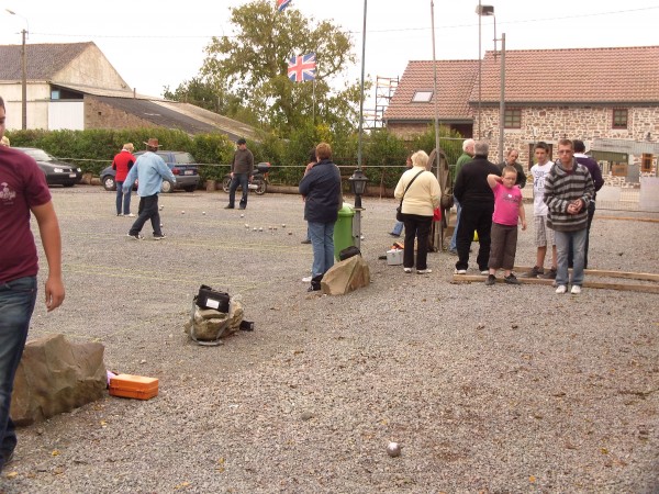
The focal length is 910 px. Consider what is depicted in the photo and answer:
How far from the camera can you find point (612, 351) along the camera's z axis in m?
7.65

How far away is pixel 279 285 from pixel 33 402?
6.09 meters

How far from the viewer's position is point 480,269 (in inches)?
473

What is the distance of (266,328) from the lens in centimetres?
886

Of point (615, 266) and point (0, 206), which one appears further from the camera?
point (615, 266)

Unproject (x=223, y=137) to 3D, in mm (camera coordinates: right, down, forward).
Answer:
(-4297, -4430, 36844)

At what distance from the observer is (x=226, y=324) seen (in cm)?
816

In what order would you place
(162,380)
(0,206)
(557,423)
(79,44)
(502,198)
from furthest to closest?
(79,44)
(502,198)
(162,380)
(557,423)
(0,206)

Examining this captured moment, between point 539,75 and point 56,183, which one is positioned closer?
point 56,183

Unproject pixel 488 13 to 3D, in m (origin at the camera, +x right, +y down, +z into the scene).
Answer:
(5.29, -7.78, 30.31)

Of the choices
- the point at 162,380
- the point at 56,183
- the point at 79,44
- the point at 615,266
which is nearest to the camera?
the point at 162,380

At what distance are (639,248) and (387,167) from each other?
17502 mm

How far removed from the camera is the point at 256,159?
36531 millimetres

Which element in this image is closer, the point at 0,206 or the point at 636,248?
the point at 0,206

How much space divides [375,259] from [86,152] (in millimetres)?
28729

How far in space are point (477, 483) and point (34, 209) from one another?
2.72m

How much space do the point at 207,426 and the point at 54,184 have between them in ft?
106

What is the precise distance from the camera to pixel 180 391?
6590 millimetres

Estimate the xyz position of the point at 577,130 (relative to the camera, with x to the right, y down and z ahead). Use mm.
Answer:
(13200, -6234, 48438)

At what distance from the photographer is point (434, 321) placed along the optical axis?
351 inches

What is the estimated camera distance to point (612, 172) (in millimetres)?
44906

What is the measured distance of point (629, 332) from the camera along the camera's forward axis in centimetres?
841

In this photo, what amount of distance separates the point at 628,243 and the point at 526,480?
13799mm
